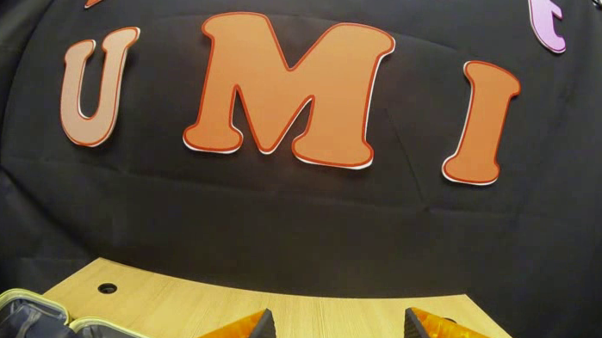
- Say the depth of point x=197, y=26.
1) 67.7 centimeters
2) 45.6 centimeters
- 2)
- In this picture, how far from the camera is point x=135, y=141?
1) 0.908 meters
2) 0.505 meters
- 2)
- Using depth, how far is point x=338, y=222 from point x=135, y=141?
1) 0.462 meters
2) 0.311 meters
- 1)
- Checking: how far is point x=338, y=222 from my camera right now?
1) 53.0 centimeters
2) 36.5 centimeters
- 1)
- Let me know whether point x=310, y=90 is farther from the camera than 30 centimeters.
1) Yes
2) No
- 1)
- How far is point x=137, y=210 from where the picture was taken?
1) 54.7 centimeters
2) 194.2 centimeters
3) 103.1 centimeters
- 1)
